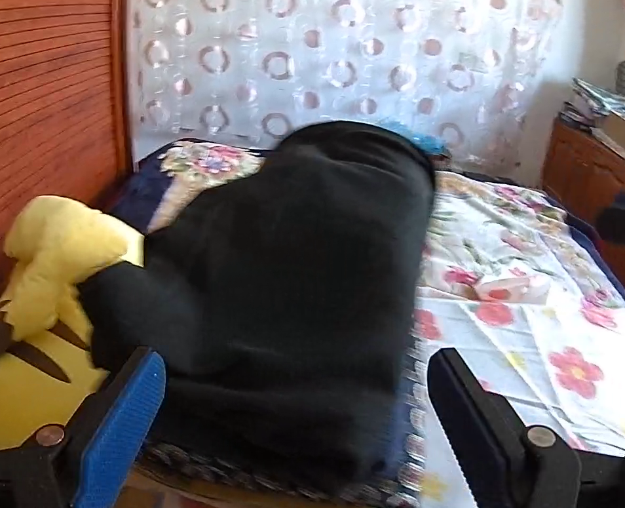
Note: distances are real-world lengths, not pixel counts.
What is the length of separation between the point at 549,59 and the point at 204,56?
1852 mm

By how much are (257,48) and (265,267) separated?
6.234 feet

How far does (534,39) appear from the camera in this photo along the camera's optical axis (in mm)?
1692

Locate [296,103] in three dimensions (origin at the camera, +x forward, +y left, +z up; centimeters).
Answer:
(195.0, 7.7, 75.5)

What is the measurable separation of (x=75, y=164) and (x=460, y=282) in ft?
3.146

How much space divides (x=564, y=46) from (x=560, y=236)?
1363 mm

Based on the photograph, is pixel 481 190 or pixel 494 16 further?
pixel 494 16

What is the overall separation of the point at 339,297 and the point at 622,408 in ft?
1.029

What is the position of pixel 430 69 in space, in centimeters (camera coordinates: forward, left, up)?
(184.3, -60.2, 93.0)

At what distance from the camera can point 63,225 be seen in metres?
0.410

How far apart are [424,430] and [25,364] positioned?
382 millimetres

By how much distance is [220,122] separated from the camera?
2005mm

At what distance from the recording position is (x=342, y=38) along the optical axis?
1.776 m

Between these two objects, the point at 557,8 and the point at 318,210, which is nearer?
the point at 318,210

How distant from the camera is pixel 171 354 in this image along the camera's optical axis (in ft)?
0.527

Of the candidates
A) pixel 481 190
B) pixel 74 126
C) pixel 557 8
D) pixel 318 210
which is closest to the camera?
pixel 318 210

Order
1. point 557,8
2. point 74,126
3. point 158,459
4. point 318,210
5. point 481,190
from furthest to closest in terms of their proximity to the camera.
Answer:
point 557,8 → point 481,190 → point 74,126 → point 318,210 → point 158,459

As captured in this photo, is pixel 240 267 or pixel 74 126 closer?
pixel 240 267

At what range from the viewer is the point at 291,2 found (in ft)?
5.500

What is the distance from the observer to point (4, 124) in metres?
0.566

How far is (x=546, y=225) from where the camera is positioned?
1.202 m

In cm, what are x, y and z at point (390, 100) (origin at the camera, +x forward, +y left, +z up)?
(194.1, -40.4, 77.8)

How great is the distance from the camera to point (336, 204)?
0.236m
